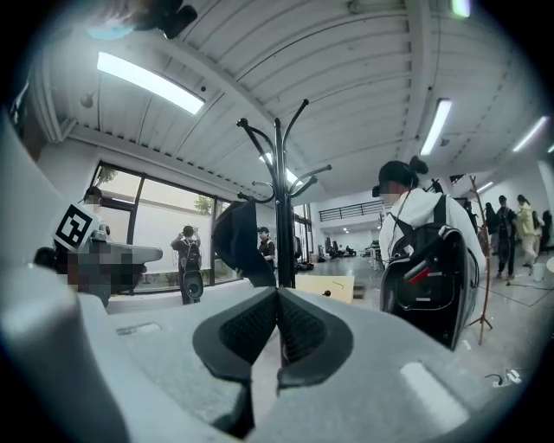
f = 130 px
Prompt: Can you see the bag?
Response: yes

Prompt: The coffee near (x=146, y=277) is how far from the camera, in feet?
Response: not in view

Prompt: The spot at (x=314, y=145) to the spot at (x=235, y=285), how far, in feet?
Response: 11.4 feet

